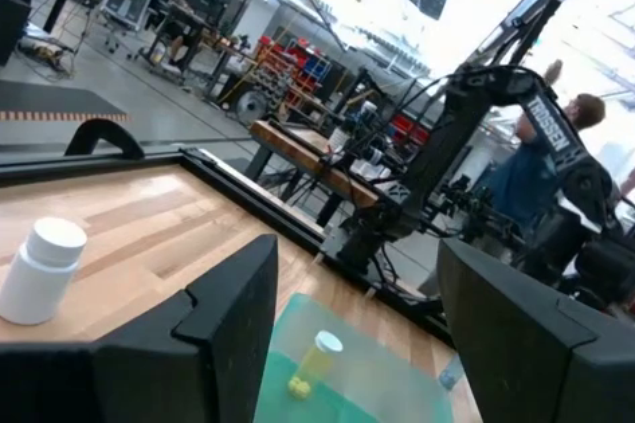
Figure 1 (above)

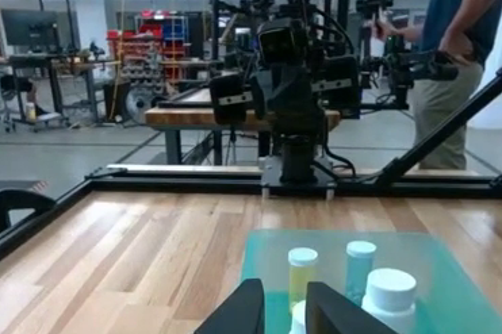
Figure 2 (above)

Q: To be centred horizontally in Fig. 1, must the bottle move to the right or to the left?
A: right
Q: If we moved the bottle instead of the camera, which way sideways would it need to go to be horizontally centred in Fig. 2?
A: left
